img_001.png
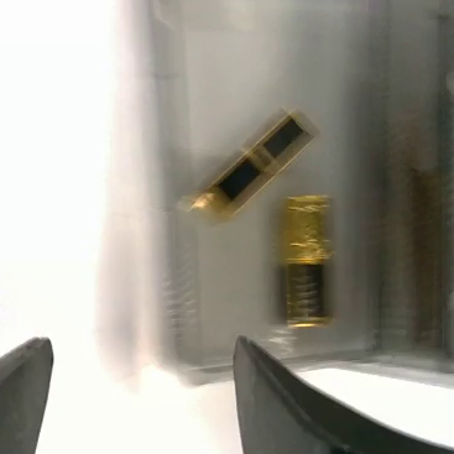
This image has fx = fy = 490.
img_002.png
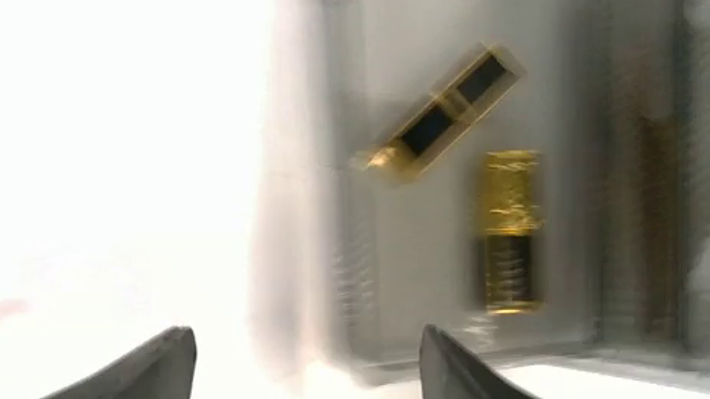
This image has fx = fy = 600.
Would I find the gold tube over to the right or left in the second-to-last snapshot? right
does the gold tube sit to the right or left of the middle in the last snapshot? right
